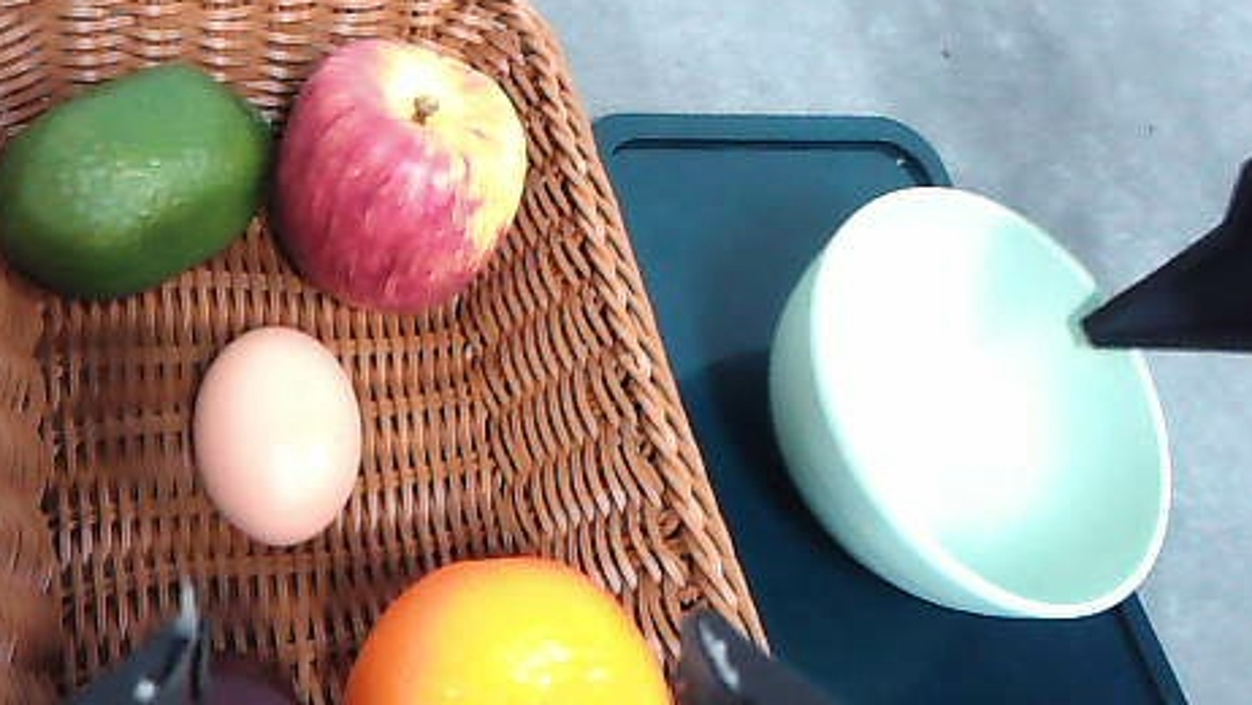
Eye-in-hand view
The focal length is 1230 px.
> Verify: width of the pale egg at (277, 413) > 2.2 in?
no
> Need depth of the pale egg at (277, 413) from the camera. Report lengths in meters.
0.316 m
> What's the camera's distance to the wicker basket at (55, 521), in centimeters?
32.5 cm
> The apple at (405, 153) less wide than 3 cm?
no
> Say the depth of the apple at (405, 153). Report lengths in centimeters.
32.7 cm
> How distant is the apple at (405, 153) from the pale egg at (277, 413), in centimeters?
7.7 cm
